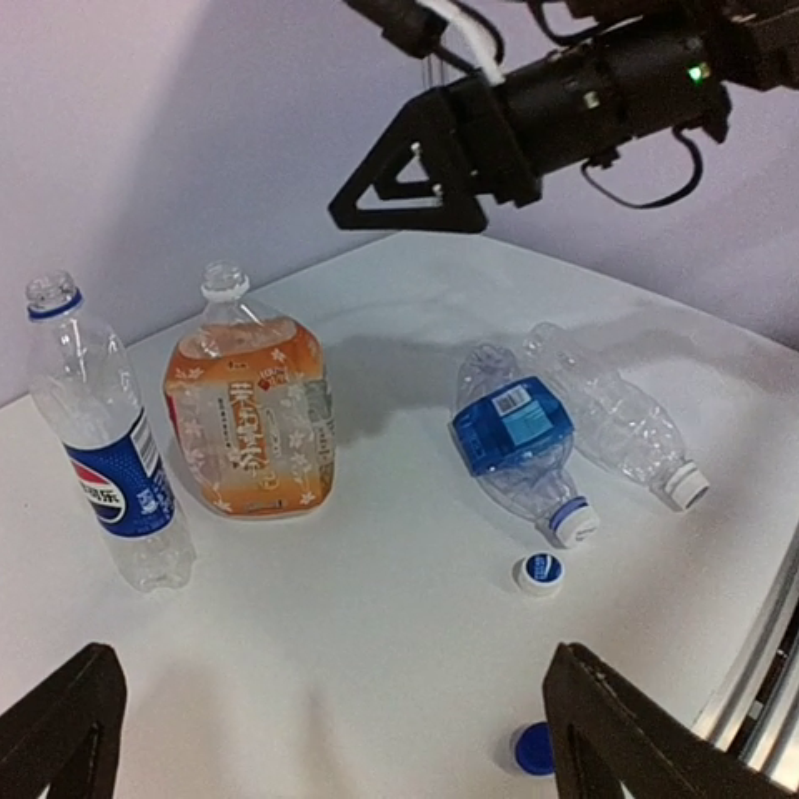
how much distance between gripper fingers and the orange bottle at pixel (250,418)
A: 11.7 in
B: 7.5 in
A
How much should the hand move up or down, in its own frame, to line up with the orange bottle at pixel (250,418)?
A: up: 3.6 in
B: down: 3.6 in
B
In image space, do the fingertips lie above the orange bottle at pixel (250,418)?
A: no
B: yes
A
